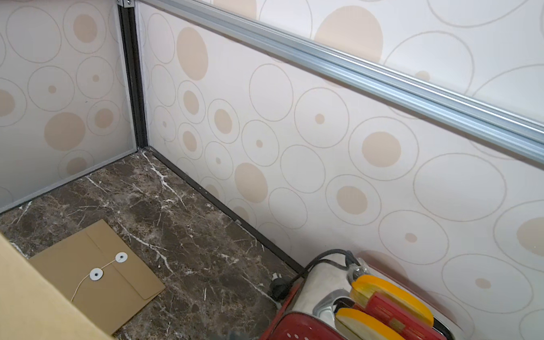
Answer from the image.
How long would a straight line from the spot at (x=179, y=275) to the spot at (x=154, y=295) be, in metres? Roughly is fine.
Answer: I'd say 0.07 metres.
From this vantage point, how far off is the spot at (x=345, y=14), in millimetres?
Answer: Looks like 430 millimetres.
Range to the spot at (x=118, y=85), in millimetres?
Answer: Close to 740 millimetres.
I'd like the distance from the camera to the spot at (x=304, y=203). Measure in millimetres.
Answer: Close to 613 millimetres.
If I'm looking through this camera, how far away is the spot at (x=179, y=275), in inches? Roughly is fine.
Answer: 22 inches.
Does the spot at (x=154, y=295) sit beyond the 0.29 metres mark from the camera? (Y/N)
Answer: Y
